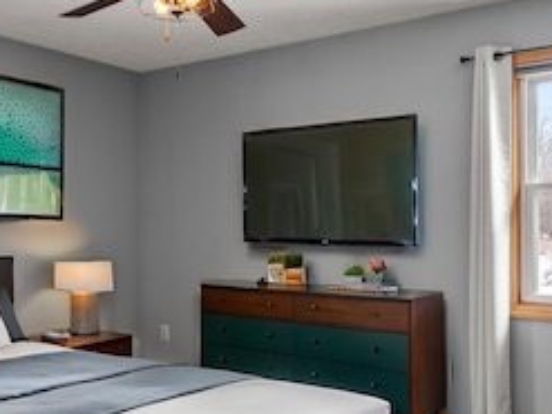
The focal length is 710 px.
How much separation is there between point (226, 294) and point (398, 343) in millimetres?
1282

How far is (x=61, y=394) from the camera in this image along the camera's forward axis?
2.94 m

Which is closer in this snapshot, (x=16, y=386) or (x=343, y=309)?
(x=16, y=386)

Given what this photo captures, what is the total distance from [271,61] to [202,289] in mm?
1809

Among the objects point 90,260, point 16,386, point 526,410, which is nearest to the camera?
point 16,386

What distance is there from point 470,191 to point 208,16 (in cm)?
226

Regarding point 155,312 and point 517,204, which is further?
point 155,312

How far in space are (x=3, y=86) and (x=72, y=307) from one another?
1667mm

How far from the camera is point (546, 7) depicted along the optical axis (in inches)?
180

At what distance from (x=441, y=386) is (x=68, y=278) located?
8.58 feet

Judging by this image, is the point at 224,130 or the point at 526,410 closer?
the point at 526,410

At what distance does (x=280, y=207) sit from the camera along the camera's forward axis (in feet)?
17.6

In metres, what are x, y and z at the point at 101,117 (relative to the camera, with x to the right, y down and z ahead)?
(-1.45, -0.74, 5.76)

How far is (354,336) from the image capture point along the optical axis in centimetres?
454

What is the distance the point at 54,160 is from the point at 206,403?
2.95 metres

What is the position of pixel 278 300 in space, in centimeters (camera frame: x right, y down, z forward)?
(0, 64, 484)

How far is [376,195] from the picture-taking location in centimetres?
497

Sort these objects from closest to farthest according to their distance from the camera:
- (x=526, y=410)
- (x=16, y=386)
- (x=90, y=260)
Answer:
(x=16, y=386)
(x=526, y=410)
(x=90, y=260)

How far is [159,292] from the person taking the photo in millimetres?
6024

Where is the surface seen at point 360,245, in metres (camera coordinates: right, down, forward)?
(0.56, 0.27, 5.09)

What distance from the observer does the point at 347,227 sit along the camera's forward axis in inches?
200

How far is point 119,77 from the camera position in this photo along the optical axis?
19.7ft

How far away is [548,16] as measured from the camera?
4567 mm
